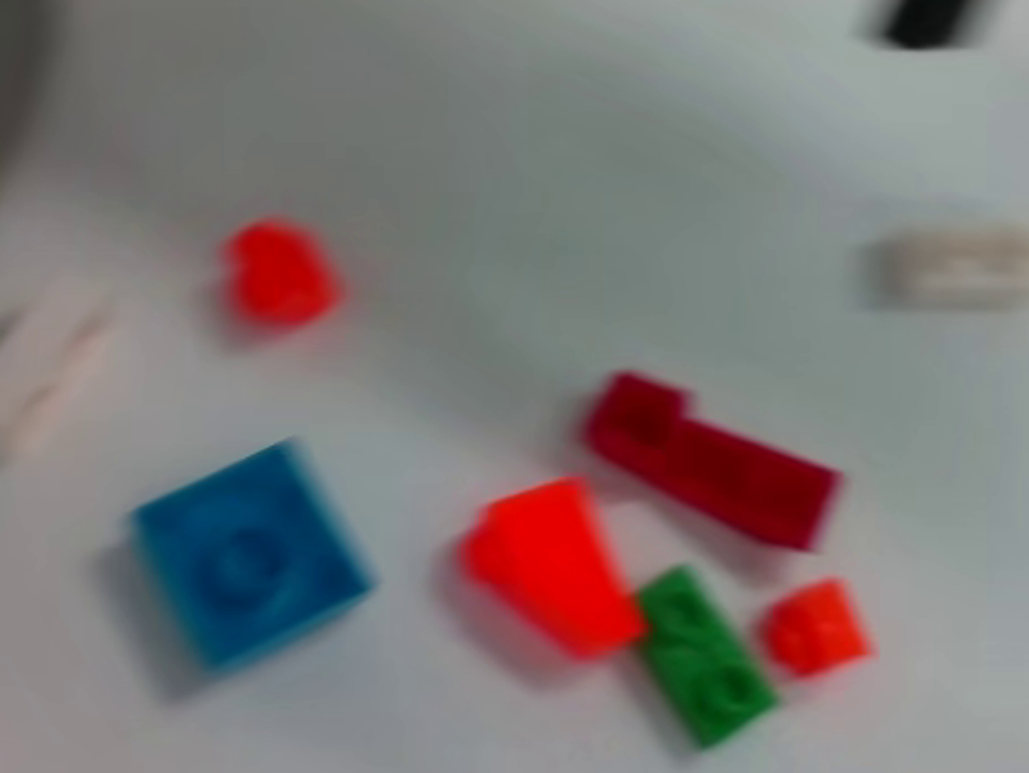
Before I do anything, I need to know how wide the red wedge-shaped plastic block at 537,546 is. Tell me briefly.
Approximately 0.020 m.
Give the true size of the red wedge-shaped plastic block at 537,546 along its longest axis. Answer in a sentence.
I'd guess 0.031 m.
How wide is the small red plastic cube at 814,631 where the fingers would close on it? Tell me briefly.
Around 0.018 m across.
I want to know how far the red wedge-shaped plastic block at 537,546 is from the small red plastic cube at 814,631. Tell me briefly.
Just about 0.054 m.
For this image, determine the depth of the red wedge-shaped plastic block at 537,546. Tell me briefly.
Around 0.246 m.
